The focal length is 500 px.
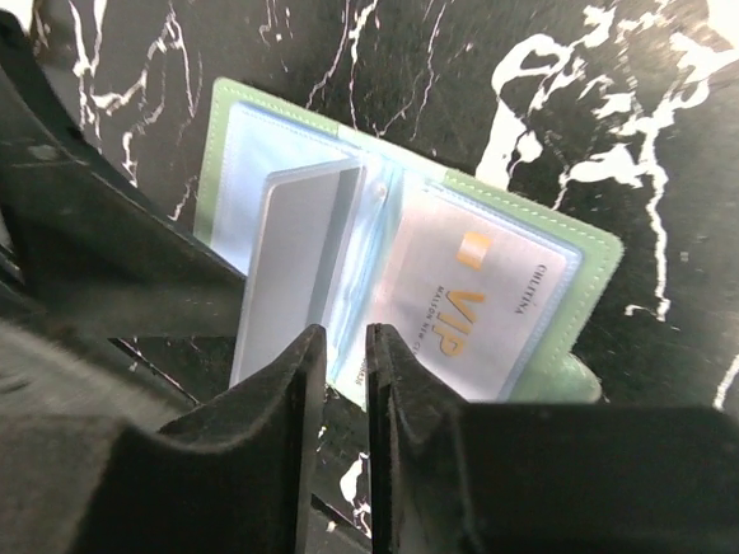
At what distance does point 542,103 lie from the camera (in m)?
0.146

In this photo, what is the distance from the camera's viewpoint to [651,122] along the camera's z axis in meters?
0.134

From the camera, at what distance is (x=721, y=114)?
12.6 cm

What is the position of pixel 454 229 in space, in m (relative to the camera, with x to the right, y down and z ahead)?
(0.027, -0.015, 0.160)

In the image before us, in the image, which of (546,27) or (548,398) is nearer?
(546,27)

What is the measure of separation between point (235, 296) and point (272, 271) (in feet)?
0.050

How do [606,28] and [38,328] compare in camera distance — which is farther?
[606,28]

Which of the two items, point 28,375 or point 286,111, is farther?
point 286,111

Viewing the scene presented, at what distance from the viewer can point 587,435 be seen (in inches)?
1.37

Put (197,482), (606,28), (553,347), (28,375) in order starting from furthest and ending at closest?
1. (553,347)
2. (606,28)
3. (28,375)
4. (197,482)

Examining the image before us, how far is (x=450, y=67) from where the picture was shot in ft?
0.512

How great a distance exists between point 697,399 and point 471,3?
0.447ft

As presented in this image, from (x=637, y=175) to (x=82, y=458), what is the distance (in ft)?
0.487

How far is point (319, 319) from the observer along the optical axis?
0.634 ft

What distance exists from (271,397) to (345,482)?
0.161m

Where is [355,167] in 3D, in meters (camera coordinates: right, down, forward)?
(-0.005, -0.037, 0.170)

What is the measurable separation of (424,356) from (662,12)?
0.123 m

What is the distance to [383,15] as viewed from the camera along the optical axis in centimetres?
16.2

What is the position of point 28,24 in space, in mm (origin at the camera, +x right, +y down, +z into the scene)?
(-169, -125, 246)

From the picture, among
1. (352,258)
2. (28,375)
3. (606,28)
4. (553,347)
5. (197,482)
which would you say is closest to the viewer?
(197,482)

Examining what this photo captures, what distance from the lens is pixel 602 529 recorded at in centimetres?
3.0

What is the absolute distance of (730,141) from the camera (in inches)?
4.99

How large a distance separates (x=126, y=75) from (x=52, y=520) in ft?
0.798
